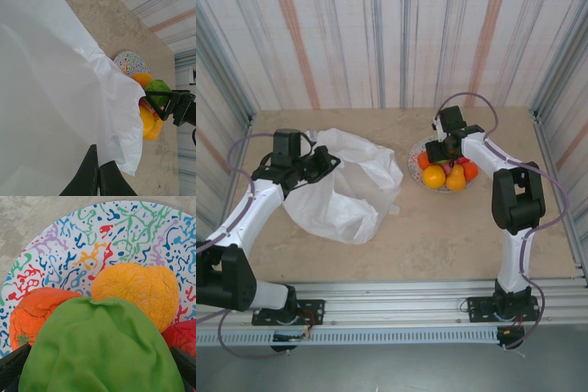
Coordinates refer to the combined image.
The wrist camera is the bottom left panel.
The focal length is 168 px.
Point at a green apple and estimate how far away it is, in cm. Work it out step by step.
Location: (104, 328)
Endpoints: (31, 348), (168, 348)
Size in pixels = 168 - 31 = 137 px
True size ~ 6.2 cm
Distance from the camera = focal length * true size / size in pixels = 168 * 6.2 / 137 = 7.6 cm
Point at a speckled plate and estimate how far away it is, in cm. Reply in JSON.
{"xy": [134, 234], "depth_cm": 16.7}
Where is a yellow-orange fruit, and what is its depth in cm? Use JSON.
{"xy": [138, 292], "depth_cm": 10.4}
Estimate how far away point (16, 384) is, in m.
0.075
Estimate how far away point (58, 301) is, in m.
0.113
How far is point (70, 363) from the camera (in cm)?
6.3
